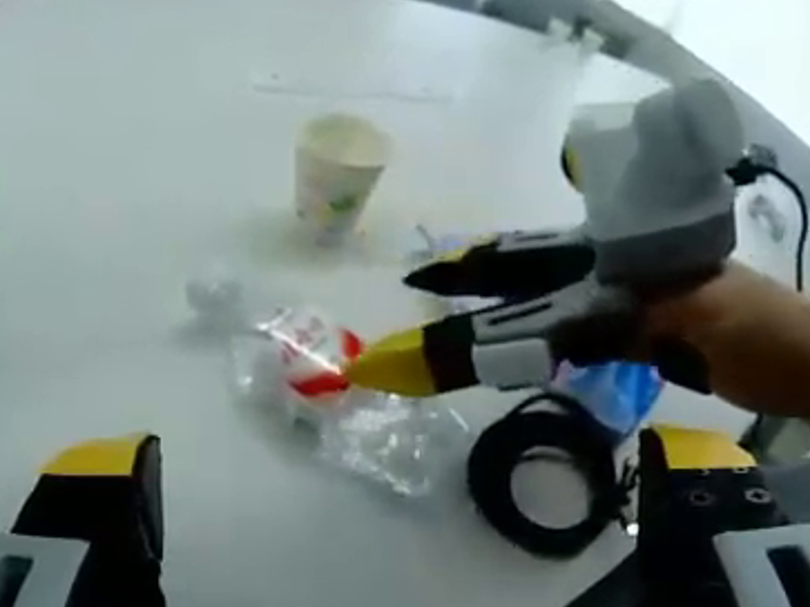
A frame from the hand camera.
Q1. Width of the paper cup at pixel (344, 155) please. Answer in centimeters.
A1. Roughly 6.0 centimeters.

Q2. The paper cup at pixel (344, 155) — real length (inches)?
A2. Roughly 3.6 inches.

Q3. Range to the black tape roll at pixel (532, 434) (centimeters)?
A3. Roughly 28.5 centimeters.

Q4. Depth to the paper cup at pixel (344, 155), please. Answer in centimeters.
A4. Roughly 34.8 centimeters.

